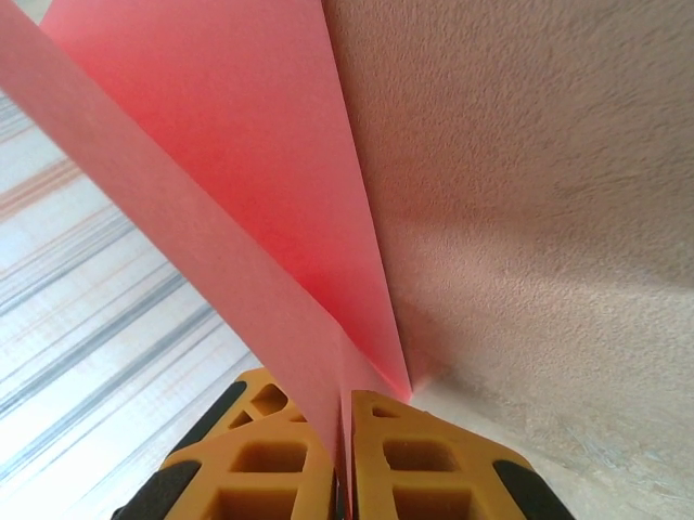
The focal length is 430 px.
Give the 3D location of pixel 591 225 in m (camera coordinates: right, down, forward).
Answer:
(0.042, -0.005, 0.072)

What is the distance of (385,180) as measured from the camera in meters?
0.108

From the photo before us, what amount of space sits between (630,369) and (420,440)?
49mm

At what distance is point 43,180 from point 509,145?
69.2 cm

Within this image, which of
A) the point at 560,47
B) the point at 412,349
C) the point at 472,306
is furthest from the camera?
the point at 412,349

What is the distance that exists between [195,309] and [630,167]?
0.702 meters

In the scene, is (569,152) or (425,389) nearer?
(569,152)

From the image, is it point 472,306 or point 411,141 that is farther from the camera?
point 472,306

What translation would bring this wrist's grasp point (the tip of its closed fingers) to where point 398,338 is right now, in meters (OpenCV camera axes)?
(0.020, -0.002, 0.072)

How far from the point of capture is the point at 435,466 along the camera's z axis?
73 mm

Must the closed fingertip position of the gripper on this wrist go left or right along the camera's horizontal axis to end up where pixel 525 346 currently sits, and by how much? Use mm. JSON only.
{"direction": "right", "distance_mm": 46}

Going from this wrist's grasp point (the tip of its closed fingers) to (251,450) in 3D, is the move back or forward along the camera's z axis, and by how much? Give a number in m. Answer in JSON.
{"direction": "back", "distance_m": 0.023}

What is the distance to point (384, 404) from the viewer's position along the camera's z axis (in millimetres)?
83

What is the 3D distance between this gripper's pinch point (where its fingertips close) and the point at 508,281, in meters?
0.047

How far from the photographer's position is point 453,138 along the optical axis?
82 millimetres

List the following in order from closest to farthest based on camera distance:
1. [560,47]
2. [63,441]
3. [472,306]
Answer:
[560,47] → [472,306] → [63,441]

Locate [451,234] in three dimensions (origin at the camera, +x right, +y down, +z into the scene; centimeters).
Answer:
(2.6, -0.5, 10.2)

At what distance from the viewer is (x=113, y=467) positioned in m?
0.654

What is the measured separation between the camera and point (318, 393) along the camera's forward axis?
0.260 feet

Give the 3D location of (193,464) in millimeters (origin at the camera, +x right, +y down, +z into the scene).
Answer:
(-22, 31, 63)

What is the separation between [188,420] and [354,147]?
2.347 feet

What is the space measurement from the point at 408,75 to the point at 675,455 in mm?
100

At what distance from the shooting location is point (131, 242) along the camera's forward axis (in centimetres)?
64.7

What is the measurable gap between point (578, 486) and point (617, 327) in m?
0.089

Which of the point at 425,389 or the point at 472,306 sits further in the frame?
the point at 425,389

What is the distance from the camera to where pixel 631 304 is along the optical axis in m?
0.076

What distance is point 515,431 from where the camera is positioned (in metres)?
0.149
